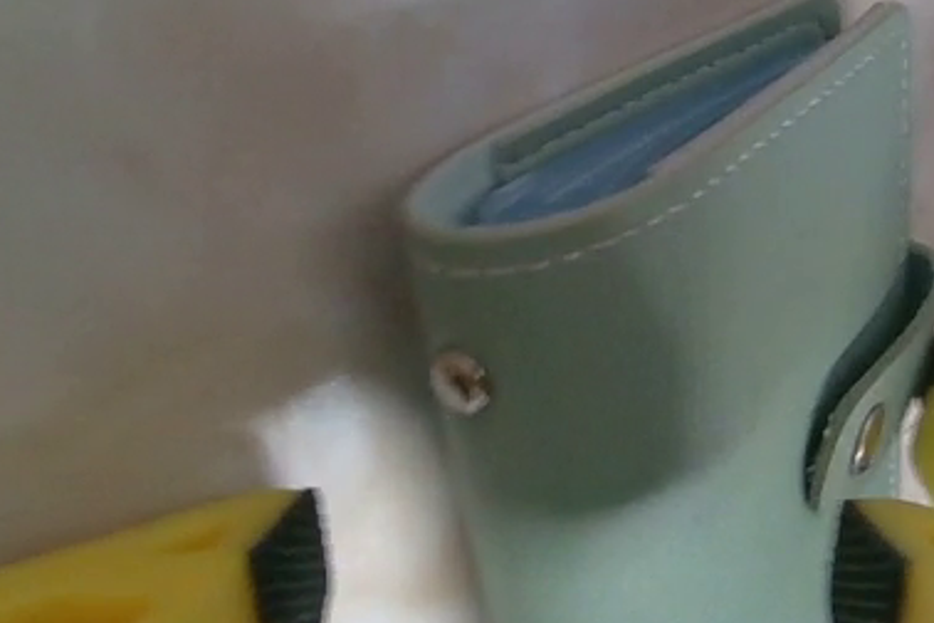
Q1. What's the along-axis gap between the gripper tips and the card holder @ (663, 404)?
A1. 0.8 centimetres.

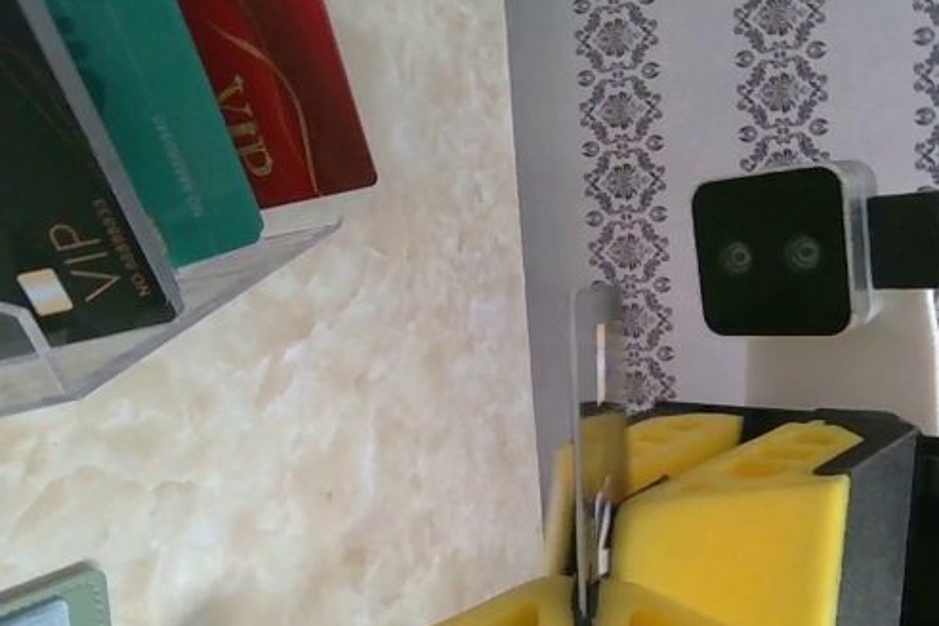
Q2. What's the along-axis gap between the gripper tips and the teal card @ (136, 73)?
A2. 12.4 centimetres.

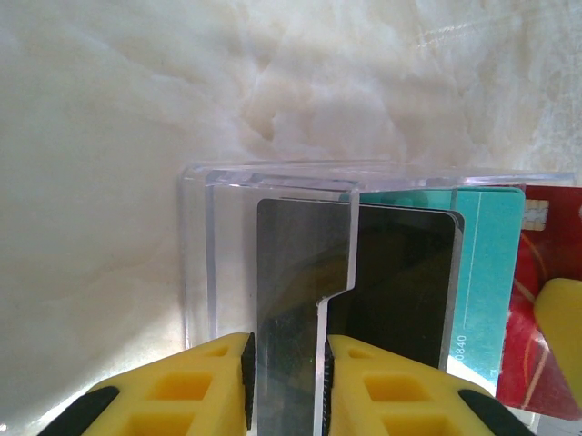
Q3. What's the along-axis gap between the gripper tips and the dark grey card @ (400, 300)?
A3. 0.6 centimetres.

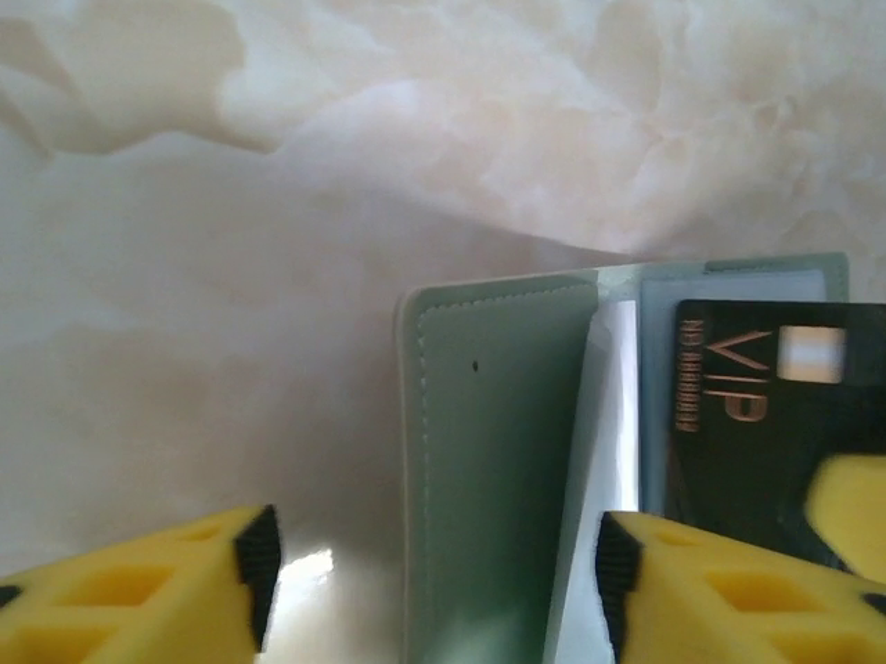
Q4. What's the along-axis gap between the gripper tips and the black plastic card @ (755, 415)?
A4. 2.3 centimetres.

